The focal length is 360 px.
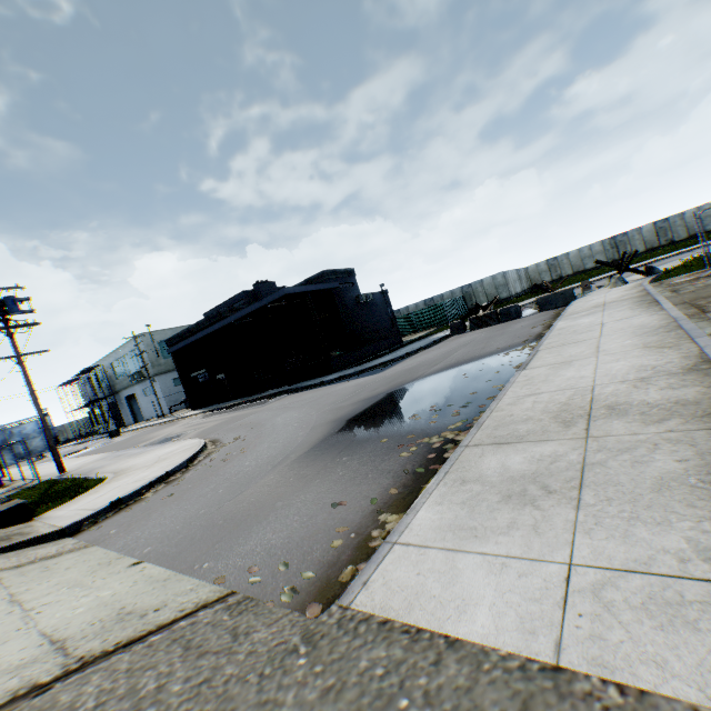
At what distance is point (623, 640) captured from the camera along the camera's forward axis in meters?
1.72

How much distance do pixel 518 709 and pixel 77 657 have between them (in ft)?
10.3

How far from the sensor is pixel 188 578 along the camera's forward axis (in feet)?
13.2

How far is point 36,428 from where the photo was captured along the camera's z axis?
58594 mm

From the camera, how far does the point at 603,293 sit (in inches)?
658

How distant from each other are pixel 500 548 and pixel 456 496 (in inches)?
35.6

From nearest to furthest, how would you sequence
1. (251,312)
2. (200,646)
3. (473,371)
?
(200,646) < (473,371) < (251,312)

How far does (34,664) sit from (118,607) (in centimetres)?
85

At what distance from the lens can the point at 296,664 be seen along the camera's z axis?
6.69 feet

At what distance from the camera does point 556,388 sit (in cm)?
569

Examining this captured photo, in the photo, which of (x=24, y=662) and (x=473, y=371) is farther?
(x=473, y=371)

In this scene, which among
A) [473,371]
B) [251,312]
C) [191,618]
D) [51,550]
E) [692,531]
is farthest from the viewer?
[251,312]

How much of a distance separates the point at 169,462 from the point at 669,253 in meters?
39.4

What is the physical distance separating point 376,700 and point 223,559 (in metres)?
3.10

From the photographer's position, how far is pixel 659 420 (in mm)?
3643

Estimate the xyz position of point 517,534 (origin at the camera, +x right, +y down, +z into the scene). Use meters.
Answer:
(1.22, 1.35, 2.68)

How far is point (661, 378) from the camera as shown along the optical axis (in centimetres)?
469

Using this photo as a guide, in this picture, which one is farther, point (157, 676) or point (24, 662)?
point (24, 662)

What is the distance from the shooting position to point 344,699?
68.4 inches

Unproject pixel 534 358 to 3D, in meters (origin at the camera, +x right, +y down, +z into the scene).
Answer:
(4.17, 0.06, 8.26)

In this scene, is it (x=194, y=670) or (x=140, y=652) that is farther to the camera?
(x=140, y=652)

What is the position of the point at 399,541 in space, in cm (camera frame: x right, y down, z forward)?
(38, 161, 308)

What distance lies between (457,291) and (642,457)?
133 ft
